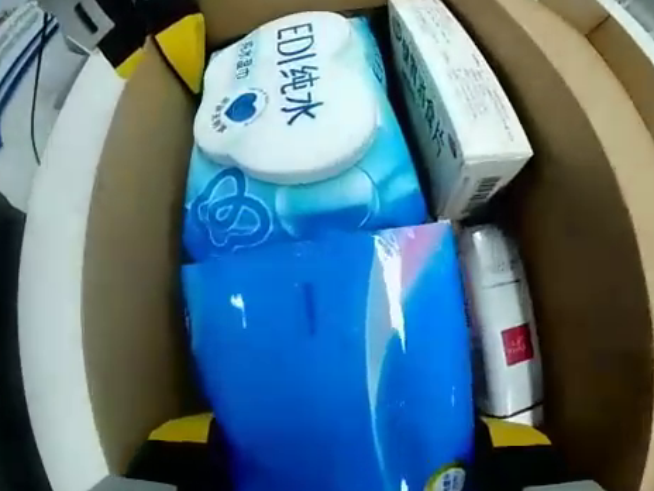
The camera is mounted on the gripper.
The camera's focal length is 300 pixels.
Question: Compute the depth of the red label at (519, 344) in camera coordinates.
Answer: around 97 mm

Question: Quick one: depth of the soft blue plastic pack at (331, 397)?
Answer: around 75 mm

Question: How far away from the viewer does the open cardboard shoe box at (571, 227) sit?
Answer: around 74 mm

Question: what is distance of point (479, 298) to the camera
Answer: around 107 mm

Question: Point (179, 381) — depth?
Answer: around 94 mm

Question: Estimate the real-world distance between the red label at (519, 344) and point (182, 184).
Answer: around 163 mm

